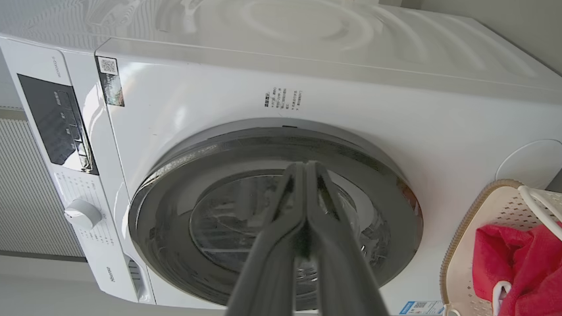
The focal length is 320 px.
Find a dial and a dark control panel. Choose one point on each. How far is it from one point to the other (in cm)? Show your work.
Dial: pixel (83, 214), depth: about 53.5 cm
Dark control panel: pixel (56, 122), depth: about 44.8 cm
Difference in the image plane: about 14.7 cm
Depth difference = 53.5 - 44.8 = 8.7 cm
Total distance = sqrt(difference in the image plane^2 + depth difference^2) = sqrt(14.7^2 + 8.7^2) = 17.1 cm
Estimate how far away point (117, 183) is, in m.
0.49
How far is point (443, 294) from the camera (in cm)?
60.0
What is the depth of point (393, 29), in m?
0.60
